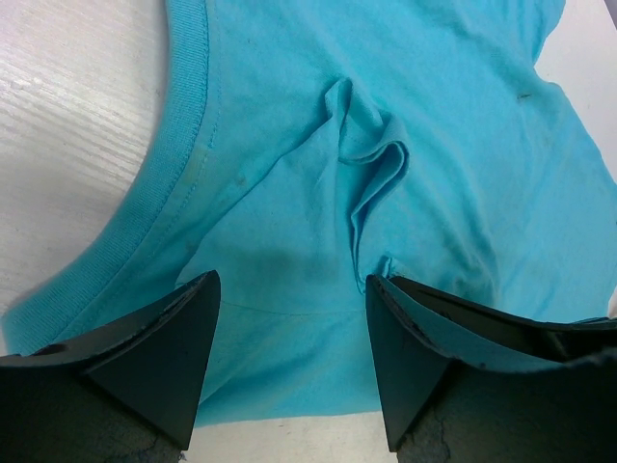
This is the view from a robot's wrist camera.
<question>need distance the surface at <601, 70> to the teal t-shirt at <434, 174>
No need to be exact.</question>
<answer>I get 282 millimeters.</answer>
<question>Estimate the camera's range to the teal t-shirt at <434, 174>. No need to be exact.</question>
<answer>Close to 253 millimeters.</answer>
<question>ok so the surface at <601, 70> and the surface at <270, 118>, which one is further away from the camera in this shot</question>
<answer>The surface at <601, 70> is the farther one.</answer>
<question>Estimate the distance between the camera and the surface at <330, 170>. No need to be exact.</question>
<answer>I'd estimate 187 millimeters.</answer>
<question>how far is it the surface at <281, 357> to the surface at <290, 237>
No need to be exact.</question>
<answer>65 millimeters or so.</answer>
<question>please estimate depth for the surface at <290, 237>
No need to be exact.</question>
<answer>Around 192 millimeters.</answer>
